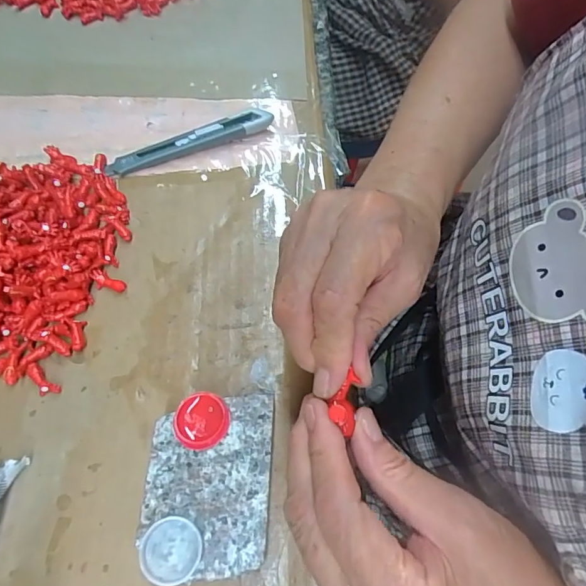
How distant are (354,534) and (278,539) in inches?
3.56

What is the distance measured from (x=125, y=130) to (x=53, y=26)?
5.78 inches

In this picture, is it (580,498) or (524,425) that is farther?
(524,425)

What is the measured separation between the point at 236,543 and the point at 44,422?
0.126 meters

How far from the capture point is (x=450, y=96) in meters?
0.273

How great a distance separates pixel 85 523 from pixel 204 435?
0.242 ft

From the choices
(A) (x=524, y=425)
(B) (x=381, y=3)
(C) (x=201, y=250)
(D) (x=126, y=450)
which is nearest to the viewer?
(A) (x=524, y=425)

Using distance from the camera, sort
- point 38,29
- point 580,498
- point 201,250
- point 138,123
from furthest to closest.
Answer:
point 38,29 → point 138,123 → point 201,250 → point 580,498

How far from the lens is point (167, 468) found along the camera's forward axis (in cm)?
22.2

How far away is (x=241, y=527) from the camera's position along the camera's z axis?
0.695 ft

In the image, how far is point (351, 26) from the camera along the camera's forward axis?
23.20 inches

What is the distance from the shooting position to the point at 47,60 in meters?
0.375

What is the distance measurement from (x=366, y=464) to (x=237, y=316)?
128mm

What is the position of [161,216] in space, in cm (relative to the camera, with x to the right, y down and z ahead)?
(-9.1, -5.4, 31.0)

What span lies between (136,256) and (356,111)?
443 millimetres

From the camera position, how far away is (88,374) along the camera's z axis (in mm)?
260

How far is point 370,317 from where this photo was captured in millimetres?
197

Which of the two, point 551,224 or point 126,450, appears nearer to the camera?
point 551,224

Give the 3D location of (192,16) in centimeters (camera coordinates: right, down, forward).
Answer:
(-9.1, -25.0, 40.1)

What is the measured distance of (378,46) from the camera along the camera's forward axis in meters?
0.577

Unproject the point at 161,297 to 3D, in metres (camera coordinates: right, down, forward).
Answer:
(-0.083, 0.003, 0.282)

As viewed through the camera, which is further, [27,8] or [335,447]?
[27,8]

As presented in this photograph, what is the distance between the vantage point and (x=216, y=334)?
272mm
